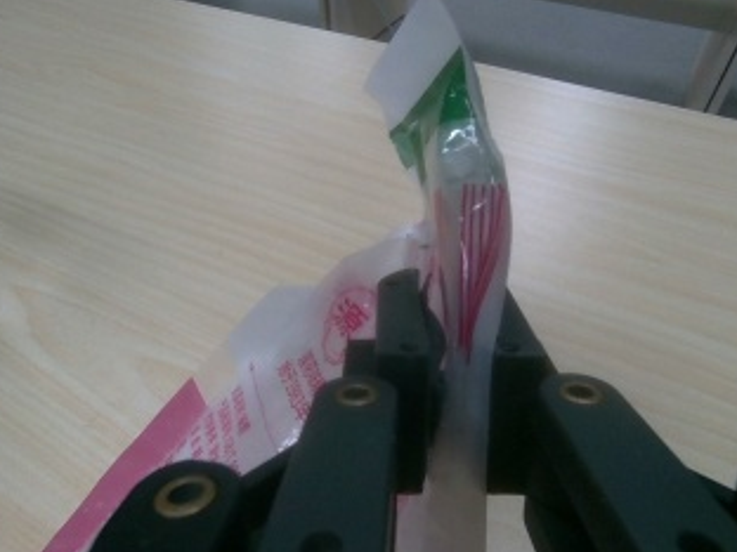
Subtracting the depth of point [499, 286] from that of point [402, 220] gives 0.199 m.
Seen from the camera, point [154, 171] lies at a depth of 0.321 m.
Between point [459, 116] and point [504, 90], the one that comes first in depth is point [459, 116].
Between point [171, 121] and point [76, 227], the one lying at greater depth is point [171, 121].
Straight-line distance, point [154, 171] to point [171, 121]: 0.059 m.
A straight line from point [76, 227] to point [499, 286] would be 0.274 m long.
